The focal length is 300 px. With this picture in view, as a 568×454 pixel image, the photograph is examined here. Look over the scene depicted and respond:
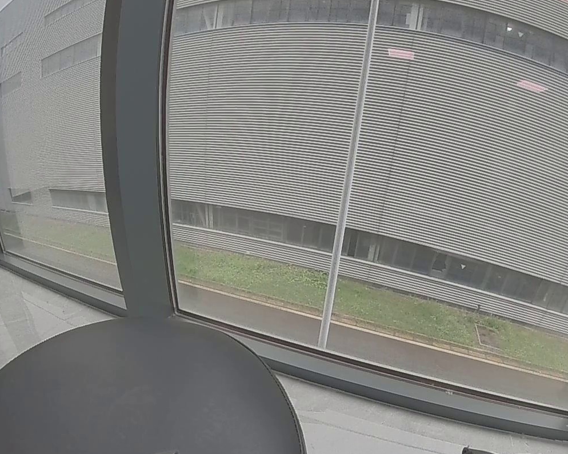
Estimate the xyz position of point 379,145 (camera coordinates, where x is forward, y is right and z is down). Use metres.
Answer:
(0.594, 0.187, -0.170)

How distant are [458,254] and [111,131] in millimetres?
821

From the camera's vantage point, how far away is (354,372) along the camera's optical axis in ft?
2.336

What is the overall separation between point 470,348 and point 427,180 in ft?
1.423

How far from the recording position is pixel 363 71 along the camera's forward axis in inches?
22.35

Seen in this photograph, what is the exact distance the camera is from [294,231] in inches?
27.77

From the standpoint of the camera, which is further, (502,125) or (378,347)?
(378,347)

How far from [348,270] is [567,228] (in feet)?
1.666

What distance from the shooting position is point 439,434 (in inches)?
21.86

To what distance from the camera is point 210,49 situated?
666mm

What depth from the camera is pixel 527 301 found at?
54.1 cm

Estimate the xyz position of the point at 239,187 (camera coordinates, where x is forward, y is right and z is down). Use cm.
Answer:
(72.5, -10.5, -9.6)

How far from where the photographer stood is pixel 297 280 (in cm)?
73.6

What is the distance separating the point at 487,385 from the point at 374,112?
0.746 meters

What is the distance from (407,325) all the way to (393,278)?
5.23 inches

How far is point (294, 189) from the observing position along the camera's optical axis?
0.680m

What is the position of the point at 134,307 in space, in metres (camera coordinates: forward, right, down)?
(0.774, -0.423, 0.206)

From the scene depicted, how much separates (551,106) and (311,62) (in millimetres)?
480

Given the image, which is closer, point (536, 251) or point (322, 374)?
point (536, 251)

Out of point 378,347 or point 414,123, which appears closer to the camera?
point 414,123

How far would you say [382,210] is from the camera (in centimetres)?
62.3
